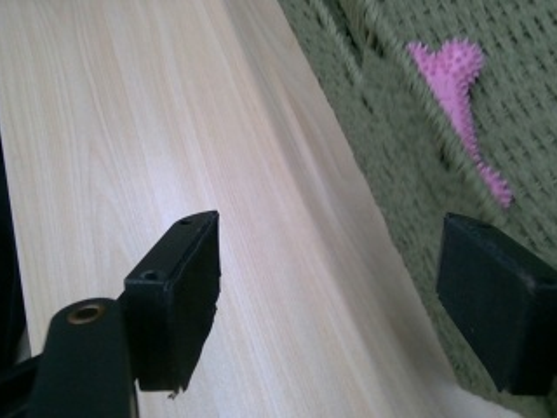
[request] So is the toy at column 458, row 96 further from the camera than 9 cm, would you say? Reply YES or NO.
[reply] YES
[request] How far is the toy at column 458, row 96 to the point at column 530, row 140?
[reply] 5.9 cm
[request] How far into the scene is the point at column 61, row 141, counting from the camera?
[reply] 29.3 cm
[request] In three-dimensional space, how far apart are the point at column 401, row 377 and the point at column 61, row 141?
[reply] 28.8 cm
[request] distance from camera to the point at column 46, row 121?
[reply] 30.1 cm
[request] Which is closer to where the photo was taken from, the point at column 530, row 140 or the point at column 53, row 401?
[reply] the point at column 53, row 401
[request] how far away is the point at column 75, row 232 from the camera in this shot
[reply] 26.8 cm
[request] Need depth of the point at column 401, row 377 from the camera.
[reply] 20.8 cm
